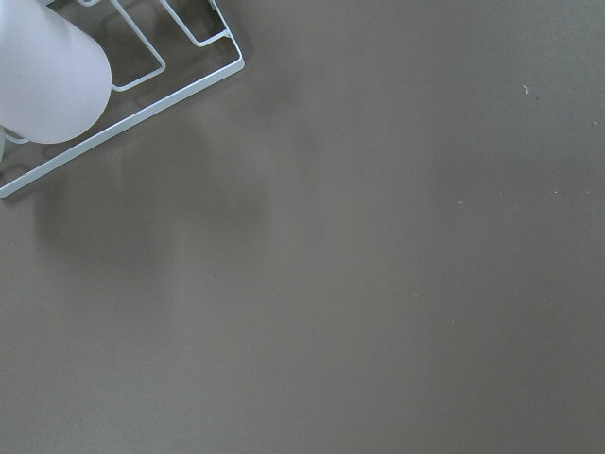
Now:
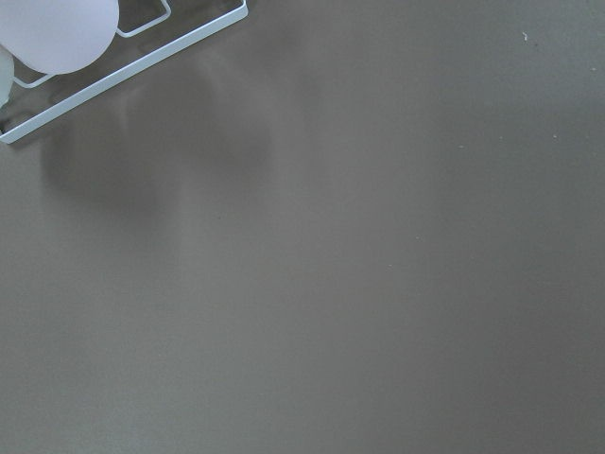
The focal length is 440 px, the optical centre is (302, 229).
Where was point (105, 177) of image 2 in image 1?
[99, 232]
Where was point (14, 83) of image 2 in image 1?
[6, 140]
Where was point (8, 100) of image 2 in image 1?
[2, 155]
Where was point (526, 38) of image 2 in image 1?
[526, 91]
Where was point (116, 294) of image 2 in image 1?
[111, 352]
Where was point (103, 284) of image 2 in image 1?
[97, 342]
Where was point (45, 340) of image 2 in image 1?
[39, 400]
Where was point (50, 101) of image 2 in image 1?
[43, 155]
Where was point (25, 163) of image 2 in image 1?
[18, 217]
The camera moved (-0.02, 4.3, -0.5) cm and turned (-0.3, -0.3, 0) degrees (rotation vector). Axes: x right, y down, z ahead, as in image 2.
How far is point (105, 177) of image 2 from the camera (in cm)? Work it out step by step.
In image 1: (99, 232)
Lens distortion: small
Corrected for the turn = (99, 232) rotated by (0.3, 0.3, 0) degrees = (102, 230)
Shift in y = 230 − 177 = 53 px
Pixels from centre = 230 − 229 = 1 px
Depth = (focal length × move down − pixels from centre × move ahead) / shift = (440 × 4.3 − 1 × (-0.5)) / 53 = (1892 − (-0.5)) / 53 = 1892.5 / 53 = 35.7 cm
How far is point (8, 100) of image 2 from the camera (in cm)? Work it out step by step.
In image 1: (2, 155)
Lens distortion: small
Corrected for the turn = (2, 155) rotated by (0.3, 0.3, 0) degrees = (5, 153)
Shift in y = 153 − 100 = 53 px
Pixels from centre = 153 − 229 = -76 px
Depth = (focal length × move down − pixels from centre × move ahead) / shift = (440 × 4.3 − (-76) × (-0.5)) / 53 = (1892 − 38) / 53 = 1854 / 53 = 35.0 cm
